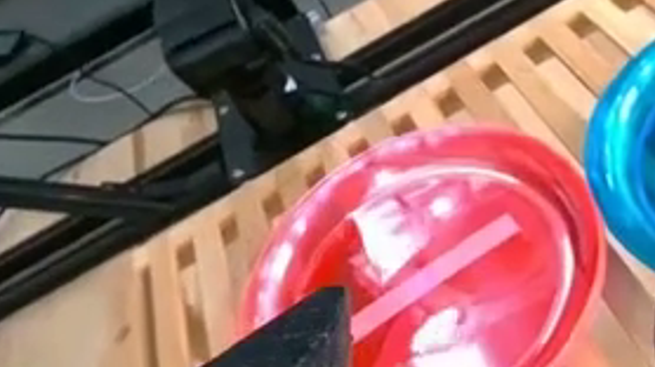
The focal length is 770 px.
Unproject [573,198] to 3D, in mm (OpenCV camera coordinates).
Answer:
(100, 6, 300)

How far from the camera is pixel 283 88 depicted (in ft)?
2.317

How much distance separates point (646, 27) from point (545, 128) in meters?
0.079

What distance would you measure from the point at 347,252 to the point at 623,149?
131 mm

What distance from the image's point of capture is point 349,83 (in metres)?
0.738

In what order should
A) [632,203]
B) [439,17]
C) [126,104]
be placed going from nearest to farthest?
1. [632,203]
2. [439,17]
3. [126,104]

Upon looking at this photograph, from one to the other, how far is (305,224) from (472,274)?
0.089 m

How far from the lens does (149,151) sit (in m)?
0.843

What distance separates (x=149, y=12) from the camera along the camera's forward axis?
100.0cm

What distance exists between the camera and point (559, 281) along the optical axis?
0.929ft

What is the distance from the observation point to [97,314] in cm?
70.7

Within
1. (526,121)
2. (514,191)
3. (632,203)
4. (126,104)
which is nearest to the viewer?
(632,203)

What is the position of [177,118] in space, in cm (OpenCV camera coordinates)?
(-15.9, -7.1, 86.1)

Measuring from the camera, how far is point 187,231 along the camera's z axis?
0.437 meters

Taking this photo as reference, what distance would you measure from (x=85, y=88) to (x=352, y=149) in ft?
2.225

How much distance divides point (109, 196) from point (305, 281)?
16.00 inches

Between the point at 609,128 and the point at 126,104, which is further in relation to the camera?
the point at 126,104

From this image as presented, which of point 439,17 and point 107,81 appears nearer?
point 439,17

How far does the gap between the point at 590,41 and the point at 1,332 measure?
0.618 m

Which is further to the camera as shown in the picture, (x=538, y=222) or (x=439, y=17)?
(x=439, y=17)

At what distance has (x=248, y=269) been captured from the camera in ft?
1.280

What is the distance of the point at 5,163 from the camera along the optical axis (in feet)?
3.143

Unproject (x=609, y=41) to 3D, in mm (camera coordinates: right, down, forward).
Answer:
(144, -73, 374)
